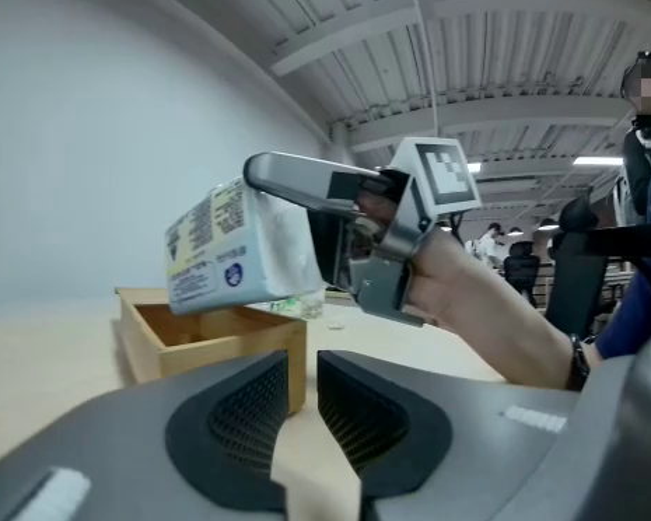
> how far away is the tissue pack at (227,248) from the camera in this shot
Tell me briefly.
The depth of the tissue pack at (227,248) is 13.4 cm.
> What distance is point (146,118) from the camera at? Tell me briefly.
Point (146,118) is at a depth of 77.5 cm.
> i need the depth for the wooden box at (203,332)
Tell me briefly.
From where the picture was taken, the wooden box at (203,332) is about 26.7 cm away.
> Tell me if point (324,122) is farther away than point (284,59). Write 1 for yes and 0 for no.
1
